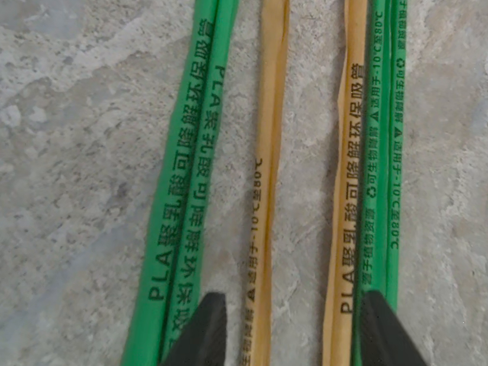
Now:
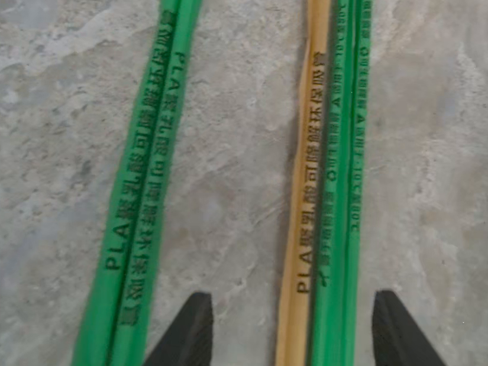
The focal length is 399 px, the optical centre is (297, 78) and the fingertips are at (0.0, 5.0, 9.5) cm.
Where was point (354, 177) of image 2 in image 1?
[393, 193]
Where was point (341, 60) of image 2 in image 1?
[379, 72]
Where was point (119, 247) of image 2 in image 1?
[163, 276]
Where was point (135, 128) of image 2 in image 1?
[175, 147]
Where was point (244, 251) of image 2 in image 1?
[285, 272]
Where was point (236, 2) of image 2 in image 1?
[271, 9]
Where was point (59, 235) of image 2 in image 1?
[96, 264]
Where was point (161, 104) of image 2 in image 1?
[202, 122]
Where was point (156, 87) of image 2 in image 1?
[195, 104]
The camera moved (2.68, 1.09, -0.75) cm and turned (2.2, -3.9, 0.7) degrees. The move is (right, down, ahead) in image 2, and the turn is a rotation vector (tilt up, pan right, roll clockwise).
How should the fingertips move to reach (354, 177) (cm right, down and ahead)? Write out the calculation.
Match in image 1: (393, 193)
Lens distortion: small
With the camera's turn undone = (393, 193) rotated by (-2.2, 3.9, -0.7) degrees = (425, 211)
Shift in x = 425 − 354 = 71 px
Pixels from centre = 425 − 297 = 128 px
Depth = (focal length × move right − pixels from centre × move ahead) / shift = (399 × 2.68 − 128 × (-0.75)) / 71 = (1069.32 − (-96)) / 71 = 1165.32 / 71 = 16.4 cm
Right of the camera ≈ 2.4 cm
Down from the camera ≈ 3.8 cm
Offset = (right, down, depth) − fingertips = (2.4, 3.8, 16.4) − (0.0, 5.0, 9.5) = (2.4, -1.2, 6.9) cm
Is that point where the fingertips would close? no
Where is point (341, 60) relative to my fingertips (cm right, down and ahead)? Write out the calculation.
Match in image 1: (379, 72)
Lens distortion: small
With the camera's turn undone = (379, 72) rotated by (-2.2, 3.9, -0.7) degrees = (408, 86)
Shift in x = 408 − 341 = 67 px
Pixels from centre = 408 − 297 = 111 px
Depth = (focal length × move right − pixels from centre × move ahead) / shift = (399 × 2.68 − 111 × (-0.75)) / 67 = (1069.32 − (-83.25)) / 67 = 1152.57 / 67 = 17.2 cm
Right of the camera = (x − centre x) × depth / focal length = (341 − 297) × 17.2 / 399 = 1.9 cm
Down from the camera = (y − centre y) × depth / focal length = (60 − 78) × 17.2 / 399 = -0.8 cm
Offset = (right, down, depth) − fingertips = (1.9, -0.8, 17.2) − (0.0, 5.0, 9.5) = (1.9, -5.8, 7.7) cm
Is that point where the fingertips would close? no
